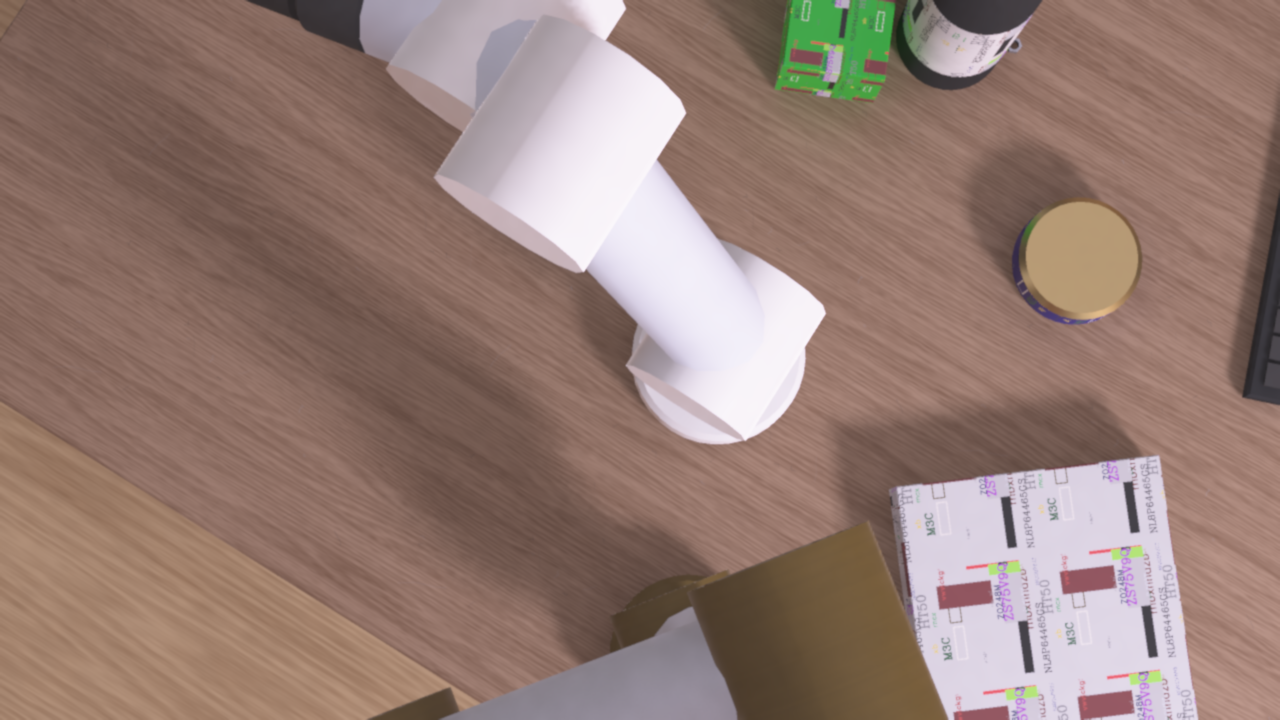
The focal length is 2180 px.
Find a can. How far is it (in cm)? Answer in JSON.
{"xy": [1077, 261], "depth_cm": 148.9}
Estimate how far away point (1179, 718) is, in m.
1.453
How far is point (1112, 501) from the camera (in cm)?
146.8
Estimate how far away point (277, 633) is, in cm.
216.6
